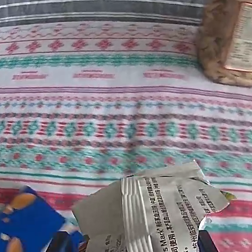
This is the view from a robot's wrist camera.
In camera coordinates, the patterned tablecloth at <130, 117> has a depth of 251 millimetres.
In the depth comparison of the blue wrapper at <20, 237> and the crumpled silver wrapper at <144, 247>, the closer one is the crumpled silver wrapper.
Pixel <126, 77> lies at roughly 283 millimetres from the camera.
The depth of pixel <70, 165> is 226 millimetres.
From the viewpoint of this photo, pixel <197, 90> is 267 millimetres away.
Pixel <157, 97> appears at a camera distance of 262 millimetres.
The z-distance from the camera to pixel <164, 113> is 249 millimetres.
